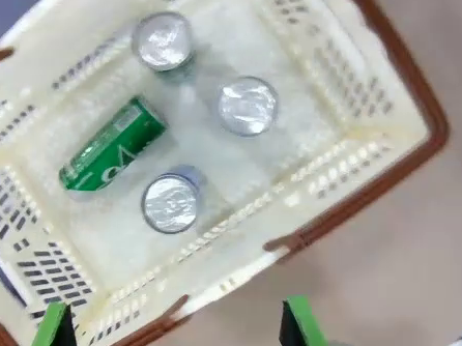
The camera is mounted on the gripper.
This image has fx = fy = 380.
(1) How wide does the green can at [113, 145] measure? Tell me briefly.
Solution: The green can at [113, 145]: about 4.8 centimeters.
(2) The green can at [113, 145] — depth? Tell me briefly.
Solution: Somewhere near 39.0 centimeters.
